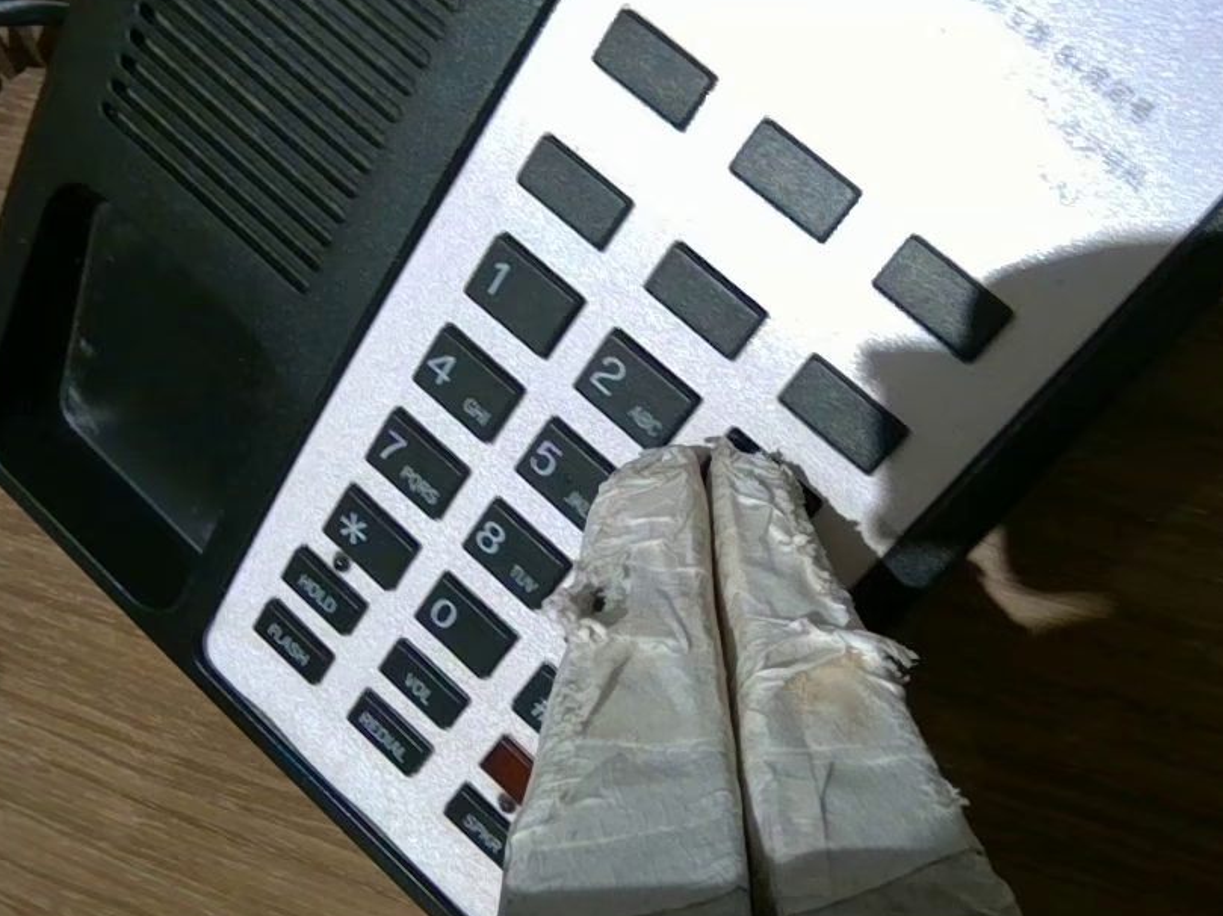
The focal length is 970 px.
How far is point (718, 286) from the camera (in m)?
0.116
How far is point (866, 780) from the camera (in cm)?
7.9
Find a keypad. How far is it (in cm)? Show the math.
Pixel: (631, 387)
Edge pixels: (593, 356), (677, 427)
Apparent span = sqrt((677 - 593)**2 + (427 - 356)**2) = 110 px
True span ~ 1.4 cm
Distance = focal length * true span / apparent span = 970 * 1.4 / 110 = 12.3 cm
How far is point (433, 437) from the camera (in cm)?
13.6
